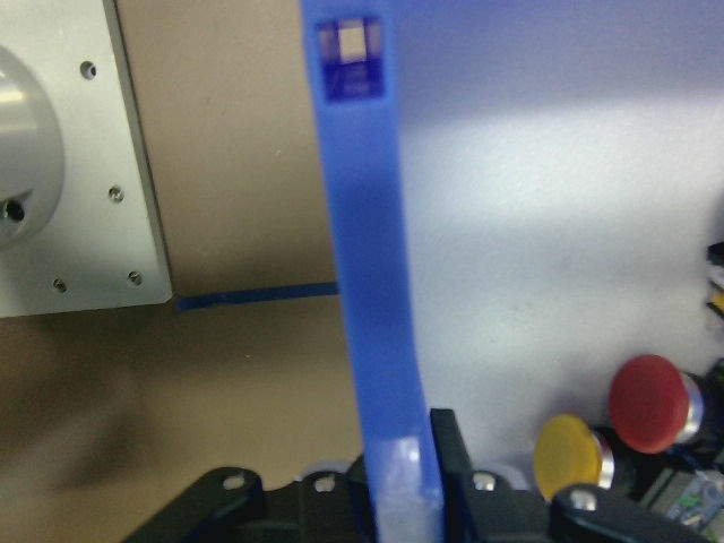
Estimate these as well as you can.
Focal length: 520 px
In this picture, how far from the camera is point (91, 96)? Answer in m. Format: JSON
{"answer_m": 0.351}

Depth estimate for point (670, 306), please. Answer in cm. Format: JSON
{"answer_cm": 37.0}

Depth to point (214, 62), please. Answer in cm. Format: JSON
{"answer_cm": 35.3}

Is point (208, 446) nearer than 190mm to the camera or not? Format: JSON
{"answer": false}

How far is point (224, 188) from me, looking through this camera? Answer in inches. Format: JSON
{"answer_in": 14.8}

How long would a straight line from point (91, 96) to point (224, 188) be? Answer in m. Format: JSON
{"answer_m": 0.104}

